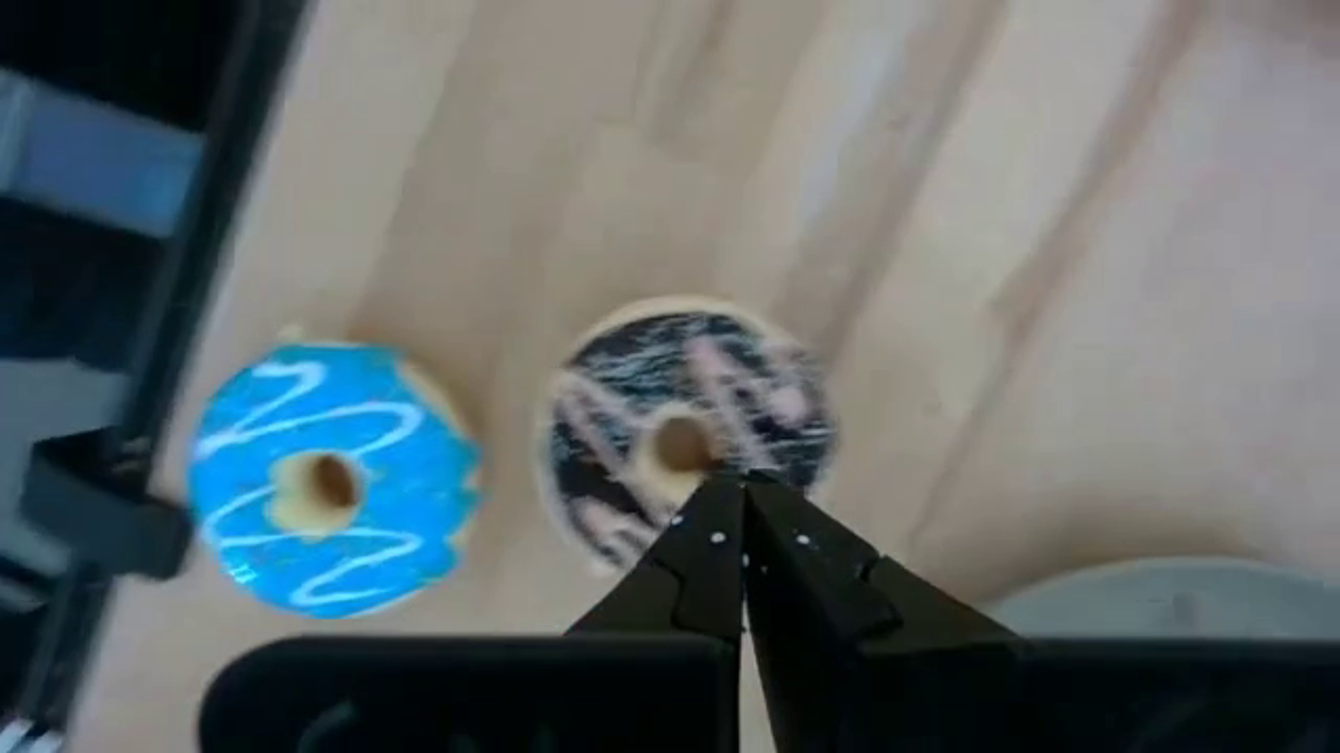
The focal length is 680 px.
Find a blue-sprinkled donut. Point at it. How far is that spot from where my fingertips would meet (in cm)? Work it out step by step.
Where the fingertips would meet: pixel (736, 494), depth ≈ 10.9 cm
Blue-sprinkled donut: pixel (338, 400), depth ≈ 18.5 cm
Forward = object depth - fingertip depth = 18.5 - 10.9 = 7.6 cm
Right of the fingertips ≈ -10.2 cm
Down from the fingertips ≈ -1.3 cm
Distance = √(forward² + right² + down²) = √(7.6² + (-10.2)² + (-1.3)²) = 12.8 cm
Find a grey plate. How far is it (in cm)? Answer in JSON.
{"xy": [1175, 597], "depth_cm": 19.6}
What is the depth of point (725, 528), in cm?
8.3
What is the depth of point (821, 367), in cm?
20.4
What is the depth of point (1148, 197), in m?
0.190
